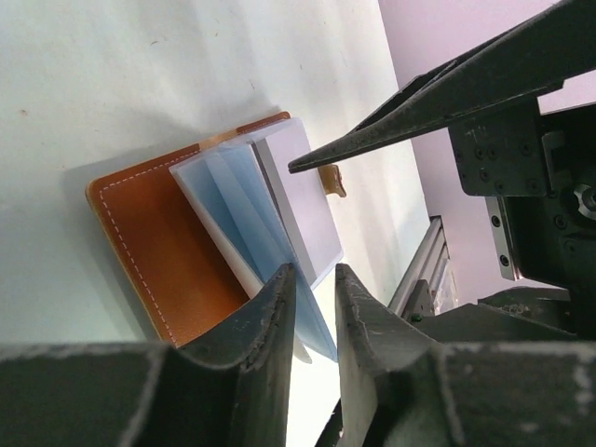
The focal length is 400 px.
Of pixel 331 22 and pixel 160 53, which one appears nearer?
pixel 160 53

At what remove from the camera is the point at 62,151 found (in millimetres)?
134

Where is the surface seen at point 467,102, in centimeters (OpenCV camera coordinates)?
(5.5, -3.9, 12.6)

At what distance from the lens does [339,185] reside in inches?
10.34

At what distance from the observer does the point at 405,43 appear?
0.598 metres

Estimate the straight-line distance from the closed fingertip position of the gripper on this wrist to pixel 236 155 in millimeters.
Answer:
53

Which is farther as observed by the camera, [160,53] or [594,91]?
[594,91]

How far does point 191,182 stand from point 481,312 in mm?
137

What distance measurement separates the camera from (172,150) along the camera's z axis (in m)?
0.175

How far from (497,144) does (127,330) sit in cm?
15.9

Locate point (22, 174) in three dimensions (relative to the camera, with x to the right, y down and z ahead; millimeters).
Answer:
(-82, -15, 122)

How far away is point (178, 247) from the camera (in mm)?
159

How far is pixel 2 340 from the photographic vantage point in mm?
111

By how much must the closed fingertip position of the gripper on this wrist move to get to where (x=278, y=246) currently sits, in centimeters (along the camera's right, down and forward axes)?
(-1.4, -0.9, 0.7)

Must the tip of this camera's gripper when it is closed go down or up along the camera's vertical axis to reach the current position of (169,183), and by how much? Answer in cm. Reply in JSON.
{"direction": "up", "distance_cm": 3.4}

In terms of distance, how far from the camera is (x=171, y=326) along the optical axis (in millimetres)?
152

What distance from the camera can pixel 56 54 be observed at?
0.138 meters

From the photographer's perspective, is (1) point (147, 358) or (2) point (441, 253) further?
(2) point (441, 253)

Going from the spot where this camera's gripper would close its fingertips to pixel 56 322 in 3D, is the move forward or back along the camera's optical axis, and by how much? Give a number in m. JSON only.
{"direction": "back", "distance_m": 0.026}

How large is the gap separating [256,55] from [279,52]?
32mm

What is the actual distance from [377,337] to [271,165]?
142 millimetres

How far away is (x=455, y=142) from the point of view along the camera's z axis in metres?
0.183

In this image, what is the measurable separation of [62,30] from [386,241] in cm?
32.7

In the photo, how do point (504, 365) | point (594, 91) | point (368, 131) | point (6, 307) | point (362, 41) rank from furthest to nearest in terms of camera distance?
point (594, 91) → point (362, 41) → point (368, 131) → point (6, 307) → point (504, 365)

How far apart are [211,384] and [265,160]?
16.9 centimetres

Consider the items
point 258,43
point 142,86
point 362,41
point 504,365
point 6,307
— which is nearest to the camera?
point 504,365

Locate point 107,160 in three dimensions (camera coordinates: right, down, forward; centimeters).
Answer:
(-6.9, -2.3, 14.8)
